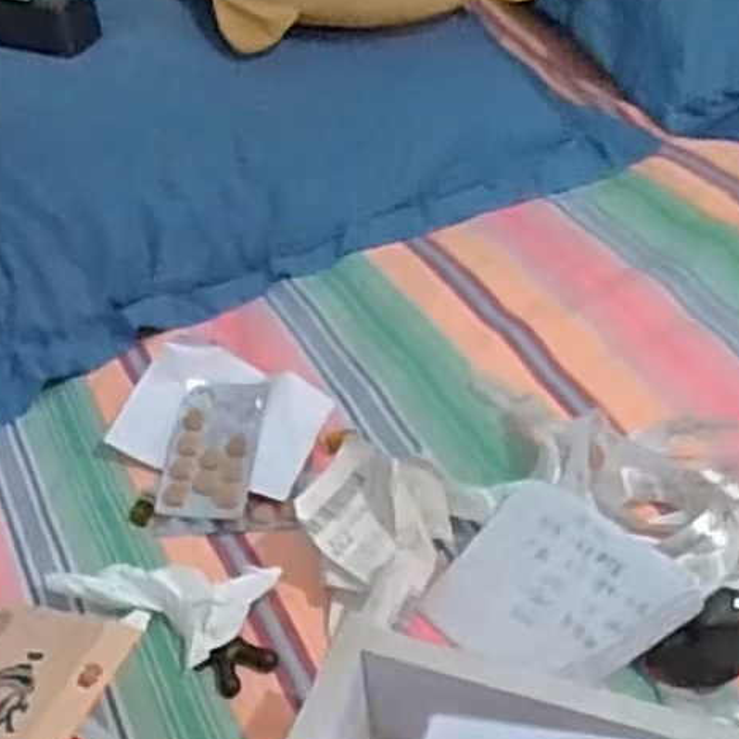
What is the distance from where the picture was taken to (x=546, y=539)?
641mm

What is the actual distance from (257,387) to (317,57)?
36.4 centimetres

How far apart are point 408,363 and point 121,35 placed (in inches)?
16.54

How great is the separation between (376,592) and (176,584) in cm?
12.5

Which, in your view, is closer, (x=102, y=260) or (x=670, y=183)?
(x=102, y=260)

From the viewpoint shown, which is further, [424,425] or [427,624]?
[424,425]

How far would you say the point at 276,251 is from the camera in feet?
3.015

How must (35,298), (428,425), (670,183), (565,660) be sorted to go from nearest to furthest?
(565,660), (428,425), (35,298), (670,183)

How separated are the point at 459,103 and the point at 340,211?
16.6 centimetres

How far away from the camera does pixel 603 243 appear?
2.939 feet

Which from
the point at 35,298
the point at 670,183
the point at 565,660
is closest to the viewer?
the point at 565,660

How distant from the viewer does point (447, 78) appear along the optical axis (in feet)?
3.358

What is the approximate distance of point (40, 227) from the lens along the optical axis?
0.849m

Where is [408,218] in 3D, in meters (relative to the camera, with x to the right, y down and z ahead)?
(0.032, -0.127, 0.945)

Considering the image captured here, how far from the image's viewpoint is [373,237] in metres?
0.937

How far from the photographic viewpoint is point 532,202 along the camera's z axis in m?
0.952

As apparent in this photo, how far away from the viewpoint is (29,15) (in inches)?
37.05

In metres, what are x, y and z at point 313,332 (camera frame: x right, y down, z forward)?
(-0.043, -0.028, 0.845)

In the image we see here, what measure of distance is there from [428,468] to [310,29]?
47.2 centimetres

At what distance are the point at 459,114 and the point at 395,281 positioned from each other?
0.203m

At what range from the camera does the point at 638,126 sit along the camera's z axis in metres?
1.034

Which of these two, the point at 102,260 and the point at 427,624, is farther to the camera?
the point at 102,260

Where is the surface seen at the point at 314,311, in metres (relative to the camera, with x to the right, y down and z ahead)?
(-0.043, -0.045, 0.865)
